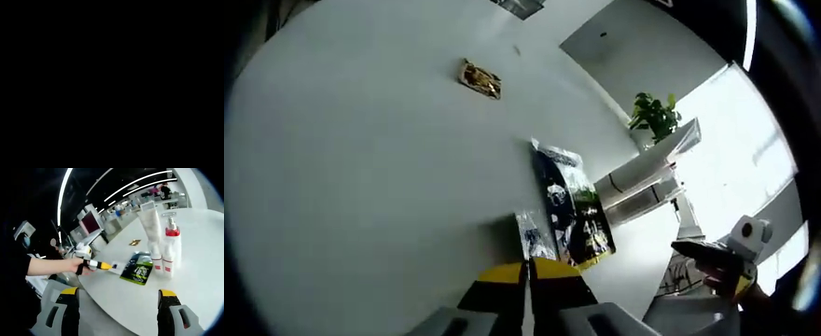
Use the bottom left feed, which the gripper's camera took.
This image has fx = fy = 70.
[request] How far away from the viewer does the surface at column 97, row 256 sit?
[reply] 58.7 cm
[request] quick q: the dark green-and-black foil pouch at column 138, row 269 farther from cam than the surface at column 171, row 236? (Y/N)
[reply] Y
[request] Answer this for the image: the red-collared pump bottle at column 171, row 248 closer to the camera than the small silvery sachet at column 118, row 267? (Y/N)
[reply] Y
